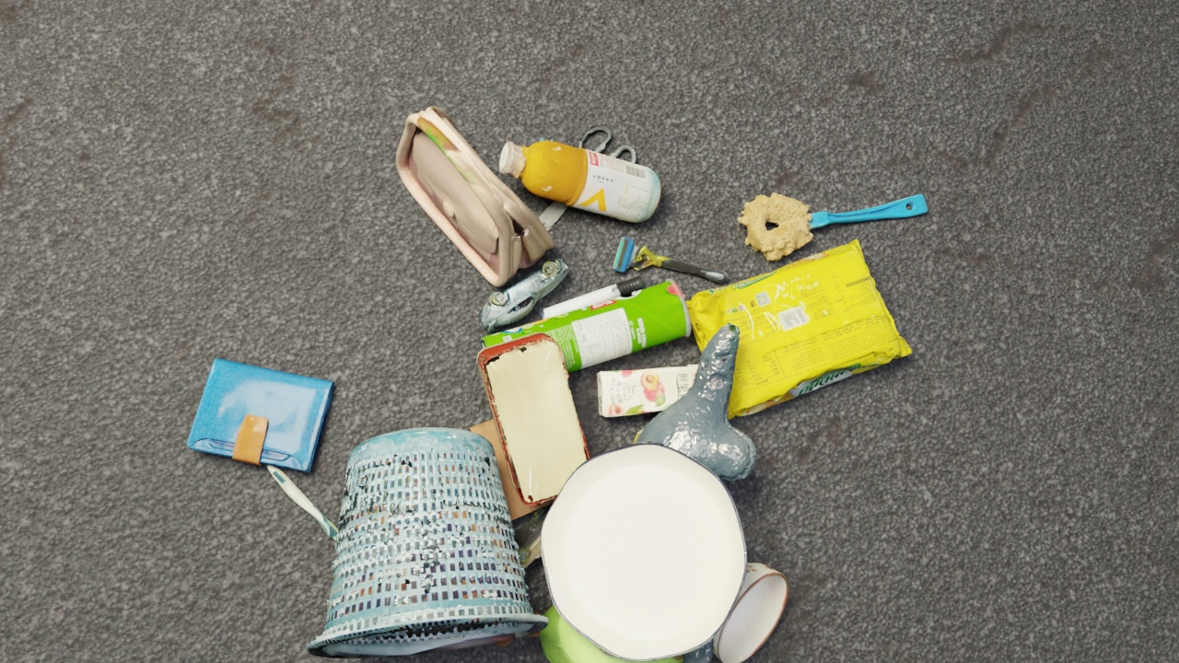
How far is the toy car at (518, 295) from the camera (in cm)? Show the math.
Opposite edges: (480, 321), (569, 270)
Real size across the view ≈ 11.9 cm
Apparent size = √((569 - 480)² + (321 - 270)²) = 103 px
Focal length ≈ 850 px
Depth = focal length × real size / apparent size = 850 × 11.9 / 103 = 98.2 cm
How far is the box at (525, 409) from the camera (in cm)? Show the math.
Opposite edges: (509, 341), (553, 499)
Real size across the view ≈ 17.3 cm
Apparent size = √((553 - 509)² + (499 - 341)²) = 164 px
Depth = focal length × real size / apparent size = 850 × 17.3 / 164 = 89.7 cm
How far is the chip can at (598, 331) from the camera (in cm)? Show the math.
Opposite edges: (484, 347), (679, 287)
Real size across the view ≈ 23.4 cm
Apparent size = √((679 - 484)² + (347 - 287)²) = 204 px
Depth = focal length × real size / apparent size = 850 × 23.4 / 204 = 97.5 cm
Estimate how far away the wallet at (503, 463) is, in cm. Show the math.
Opposite edges: (488, 420), (531, 513)
Real size across the view ≈ 11.5 cm
Apparent size = √((531 - 488)² + (513 - 420)²) = 102 px
Depth = focal length × real size / apparent size = 850 × 11.5 / 102 = 95.8 cm
